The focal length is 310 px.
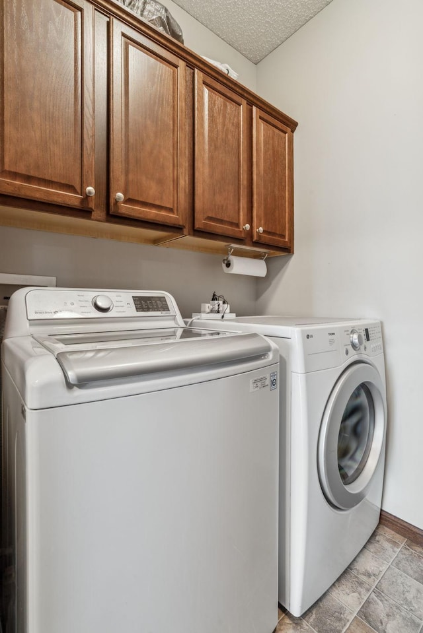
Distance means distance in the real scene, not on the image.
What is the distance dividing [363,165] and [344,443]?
1441 mm

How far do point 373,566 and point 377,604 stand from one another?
191mm

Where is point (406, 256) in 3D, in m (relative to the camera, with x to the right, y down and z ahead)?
(0.96, -0.30, 1.52)

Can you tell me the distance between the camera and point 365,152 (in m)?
1.67

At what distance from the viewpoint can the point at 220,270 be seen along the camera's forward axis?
6.86ft

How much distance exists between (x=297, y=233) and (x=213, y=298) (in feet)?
2.36

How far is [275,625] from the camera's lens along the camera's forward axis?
106 cm

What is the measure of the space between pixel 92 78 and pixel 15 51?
25cm

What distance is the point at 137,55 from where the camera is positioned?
1.29 metres

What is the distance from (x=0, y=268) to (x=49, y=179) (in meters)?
0.47

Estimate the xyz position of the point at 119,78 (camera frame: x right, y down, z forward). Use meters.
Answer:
(-0.37, -0.96, 1.24)

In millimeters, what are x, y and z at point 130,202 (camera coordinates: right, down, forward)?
(-342, -481, 1300)

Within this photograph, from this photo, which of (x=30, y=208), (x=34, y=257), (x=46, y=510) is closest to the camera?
(x=46, y=510)

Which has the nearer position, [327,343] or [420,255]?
[327,343]

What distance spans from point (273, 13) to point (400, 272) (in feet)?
5.80

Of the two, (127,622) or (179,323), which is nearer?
(127,622)

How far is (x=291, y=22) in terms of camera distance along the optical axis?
1957 mm

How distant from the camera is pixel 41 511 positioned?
0.59 meters

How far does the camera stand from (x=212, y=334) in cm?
109

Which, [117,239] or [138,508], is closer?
[138,508]

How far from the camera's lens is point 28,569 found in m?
0.59

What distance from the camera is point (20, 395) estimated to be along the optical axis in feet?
2.08

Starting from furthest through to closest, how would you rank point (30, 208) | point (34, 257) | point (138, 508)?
1. point (34, 257)
2. point (30, 208)
3. point (138, 508)
